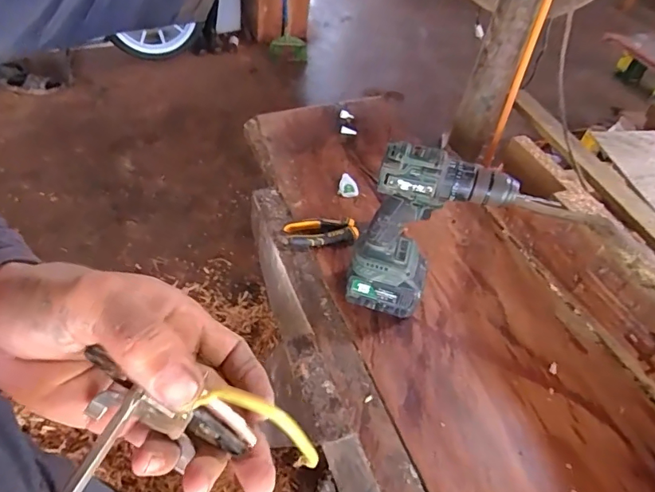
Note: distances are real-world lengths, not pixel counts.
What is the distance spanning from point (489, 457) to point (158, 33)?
254.4 centimetres

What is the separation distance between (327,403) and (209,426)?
42.9cm

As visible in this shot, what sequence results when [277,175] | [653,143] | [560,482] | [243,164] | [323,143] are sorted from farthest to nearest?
[243,164] → [653,143] → [323,143] → [277,175] → [560,482]

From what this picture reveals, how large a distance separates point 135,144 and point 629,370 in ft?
6.627

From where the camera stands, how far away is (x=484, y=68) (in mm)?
1032

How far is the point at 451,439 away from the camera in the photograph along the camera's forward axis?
60.5 cm

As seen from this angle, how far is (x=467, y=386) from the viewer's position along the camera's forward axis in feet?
2.157

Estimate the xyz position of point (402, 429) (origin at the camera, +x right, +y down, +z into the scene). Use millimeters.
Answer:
(94, 234, 606)

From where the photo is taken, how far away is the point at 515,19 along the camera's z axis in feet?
3.054

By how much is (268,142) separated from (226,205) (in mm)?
973

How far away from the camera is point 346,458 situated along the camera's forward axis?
65.4 centimetres

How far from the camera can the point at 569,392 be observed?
0.666 metres

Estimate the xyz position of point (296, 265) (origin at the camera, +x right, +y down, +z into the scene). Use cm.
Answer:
(-5.4, 3.3, 76.5)

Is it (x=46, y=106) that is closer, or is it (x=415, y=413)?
(x=415, y=413)

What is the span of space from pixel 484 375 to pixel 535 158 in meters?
0.539

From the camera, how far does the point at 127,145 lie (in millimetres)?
2091

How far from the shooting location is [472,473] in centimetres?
58.2

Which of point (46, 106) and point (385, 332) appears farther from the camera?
point (46, 106)

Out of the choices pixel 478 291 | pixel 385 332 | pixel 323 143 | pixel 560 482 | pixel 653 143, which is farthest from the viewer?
pixel 653 143

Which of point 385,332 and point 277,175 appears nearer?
point 385,332

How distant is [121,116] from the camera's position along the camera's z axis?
2157 millimetres

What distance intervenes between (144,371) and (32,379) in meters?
0.080

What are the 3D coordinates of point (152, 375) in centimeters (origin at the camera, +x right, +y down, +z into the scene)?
(-7.2, 5.3, 18.6)
